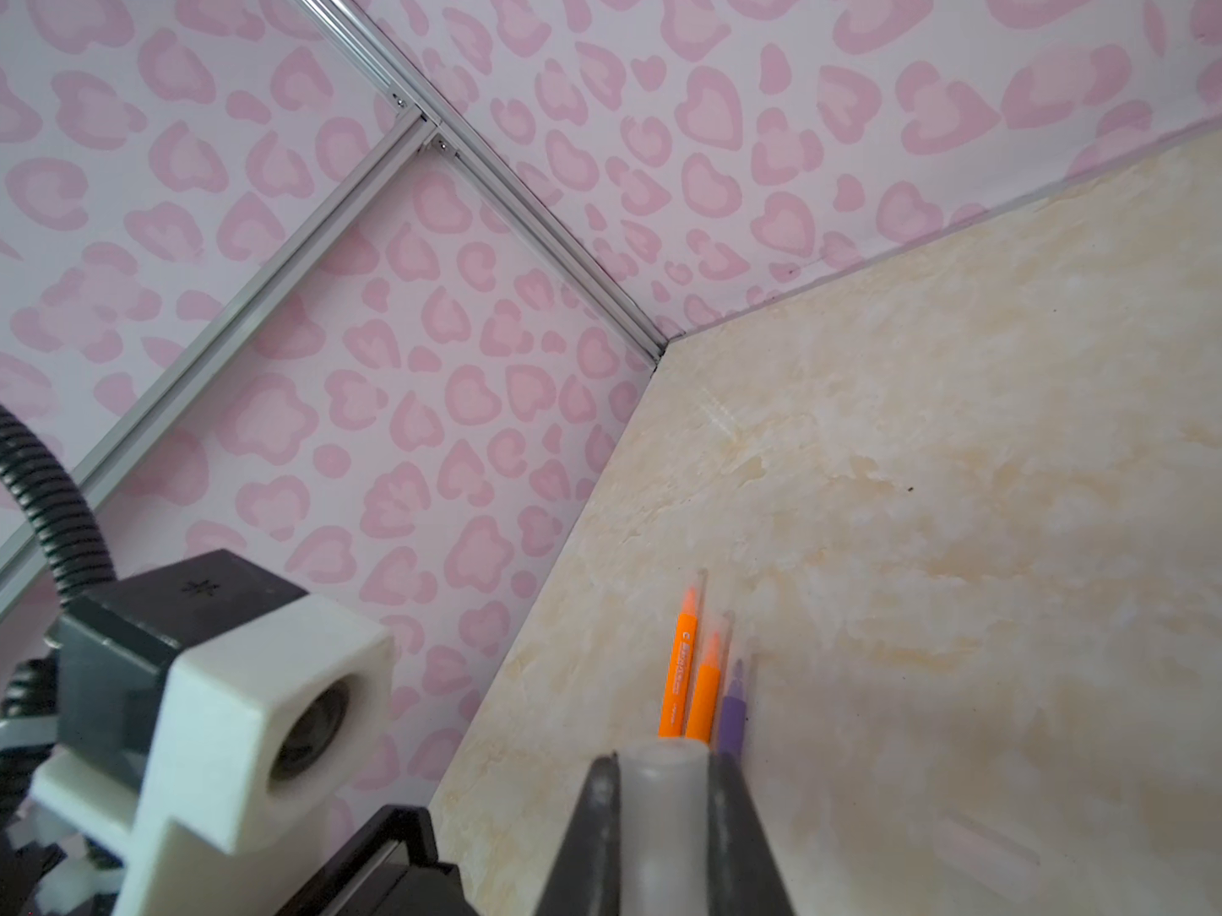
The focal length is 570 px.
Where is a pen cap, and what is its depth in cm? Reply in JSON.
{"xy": [659, 767], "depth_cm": 8.3}
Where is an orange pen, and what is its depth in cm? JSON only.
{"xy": [676, 683], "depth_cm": 40.3}
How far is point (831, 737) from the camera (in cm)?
31.3
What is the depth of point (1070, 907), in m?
0.211
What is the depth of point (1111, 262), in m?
0.356
